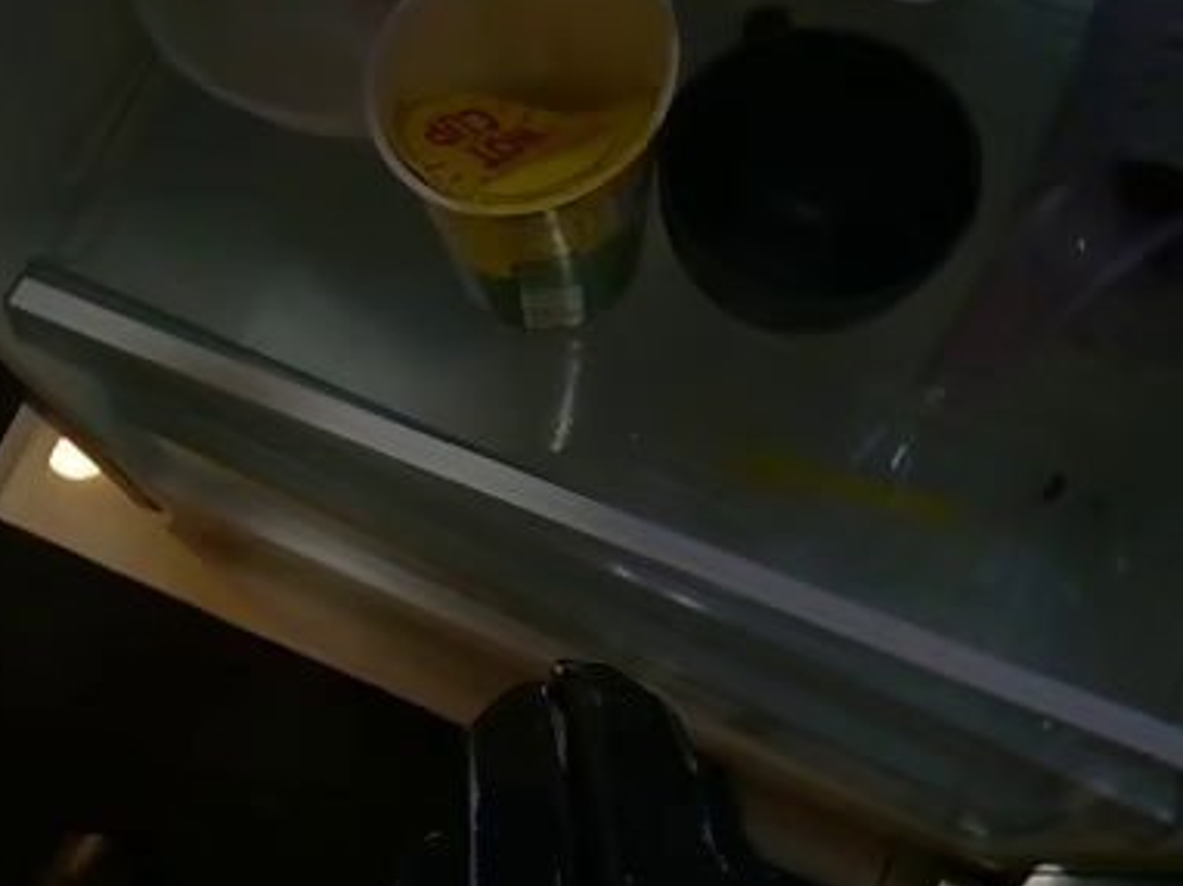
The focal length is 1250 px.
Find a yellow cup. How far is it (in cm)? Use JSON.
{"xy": [521, 82], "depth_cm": 38.2}
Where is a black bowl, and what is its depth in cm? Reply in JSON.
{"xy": [816, 153], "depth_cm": 38.3}
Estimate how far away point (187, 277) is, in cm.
46.6
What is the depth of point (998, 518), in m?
0.408
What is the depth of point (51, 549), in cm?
89.2
